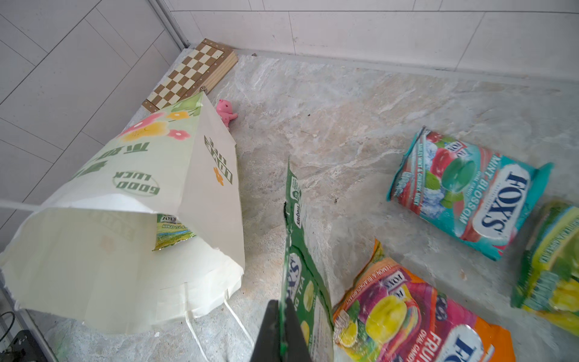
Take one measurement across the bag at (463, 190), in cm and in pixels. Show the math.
Physical span ≈ 12.1 cm
Endpoints: (442, 230), (487, 148)
Apparent span = √((487 - 442)² + (230 - 148)²) = 94 px
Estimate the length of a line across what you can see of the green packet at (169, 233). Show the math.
Physical span ≈ 6.4 cm
Endpoints: (156, 232), (192, 236)
Apparent span = √((192 - 156)² + (236 - 232)²) = 36 px
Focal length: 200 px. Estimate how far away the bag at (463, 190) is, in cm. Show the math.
Distance from the camera = focal length × physical span / apparent span = 200 × 12.1 / 94 = 25.7 cm
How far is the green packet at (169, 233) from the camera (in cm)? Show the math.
Distance from the camera = focal length × physical span / apparent span = 200 × 6.4 / 36 = 35.6 cm
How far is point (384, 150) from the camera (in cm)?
33.6
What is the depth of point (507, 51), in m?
0.325
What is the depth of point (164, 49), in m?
0.633
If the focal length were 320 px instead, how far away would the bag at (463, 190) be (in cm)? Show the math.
Distance from the camera = focal length × physical span / apparent span = 320 × 12.1 / 94 = 41.2 cm
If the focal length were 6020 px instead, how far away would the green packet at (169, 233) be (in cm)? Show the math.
Distance from the camera = focal length × physical span / apparent span = 6020 × 6.4 / 36 = 1070.2 cm
